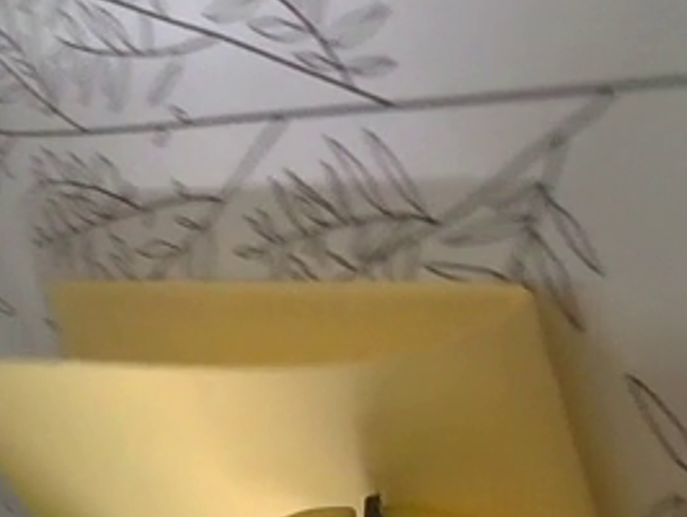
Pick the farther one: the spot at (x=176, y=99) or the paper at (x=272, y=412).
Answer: spot at (x=176, y=99)
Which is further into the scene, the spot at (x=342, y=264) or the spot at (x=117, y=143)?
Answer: spot at (x=117, y=143)
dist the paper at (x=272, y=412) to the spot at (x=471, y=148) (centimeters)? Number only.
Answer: 3.3
